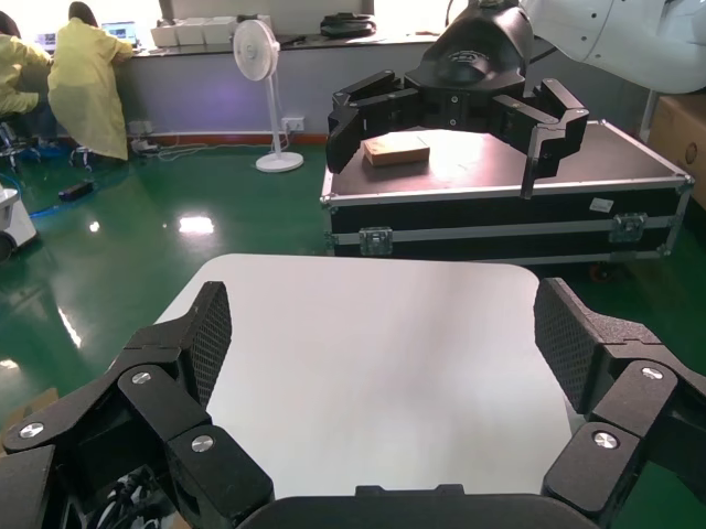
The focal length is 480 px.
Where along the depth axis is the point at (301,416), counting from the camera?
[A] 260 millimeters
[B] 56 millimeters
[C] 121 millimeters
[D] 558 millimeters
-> [D] 558 millimeters
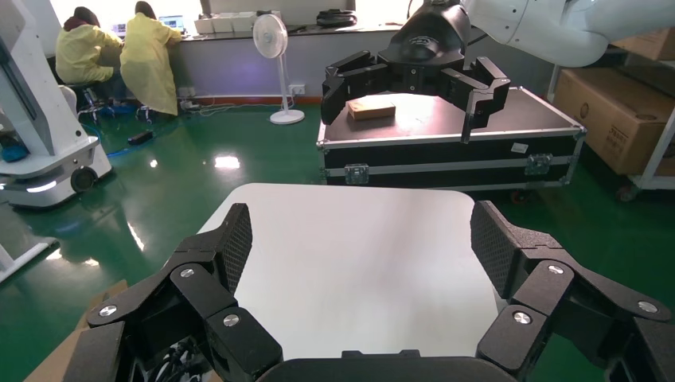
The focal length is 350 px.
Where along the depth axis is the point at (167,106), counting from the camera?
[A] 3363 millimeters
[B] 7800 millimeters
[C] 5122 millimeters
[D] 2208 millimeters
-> [A] 3363 millimeters
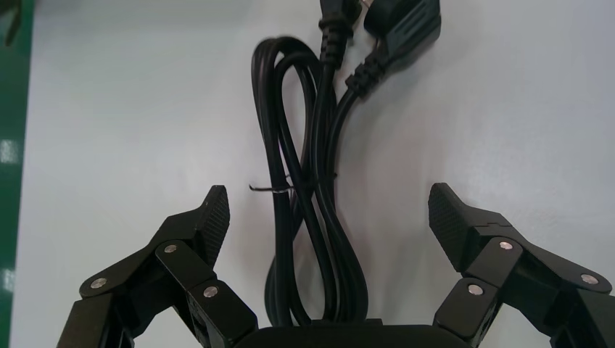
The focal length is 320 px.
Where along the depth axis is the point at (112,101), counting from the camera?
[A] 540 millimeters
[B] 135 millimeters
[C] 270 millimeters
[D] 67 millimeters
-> [C] 270 millimeters
